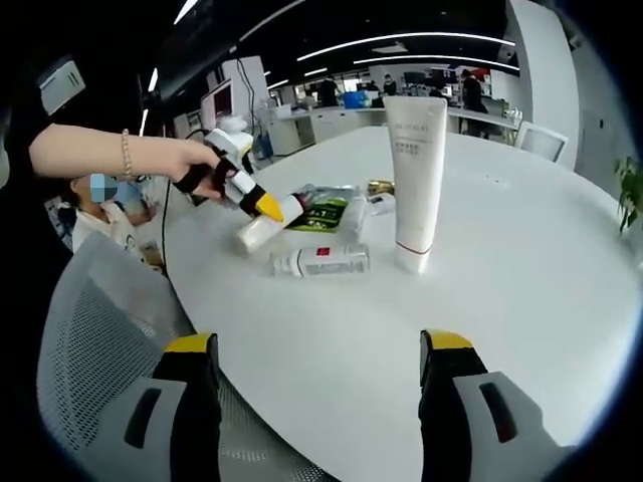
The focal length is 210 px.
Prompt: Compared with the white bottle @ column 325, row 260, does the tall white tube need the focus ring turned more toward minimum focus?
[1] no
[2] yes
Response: 2

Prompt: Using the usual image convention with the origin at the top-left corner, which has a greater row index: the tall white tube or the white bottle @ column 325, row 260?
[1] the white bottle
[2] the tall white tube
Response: 1

